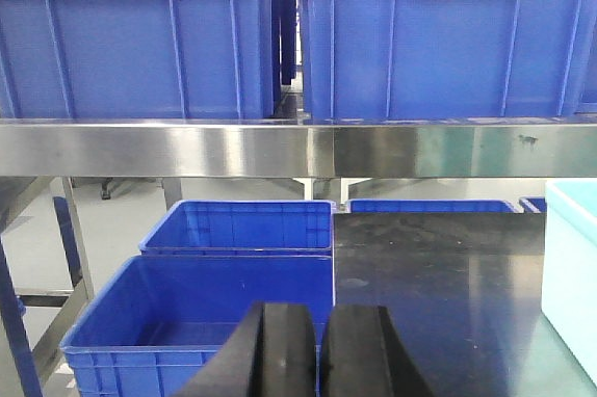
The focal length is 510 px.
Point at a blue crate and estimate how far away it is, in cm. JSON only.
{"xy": [425, 57], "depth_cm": 58.7}
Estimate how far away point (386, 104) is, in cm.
60.6
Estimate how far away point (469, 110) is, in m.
0.61
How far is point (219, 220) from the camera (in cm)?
137.3
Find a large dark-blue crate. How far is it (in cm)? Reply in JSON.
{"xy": [166, 311], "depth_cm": 119.8}
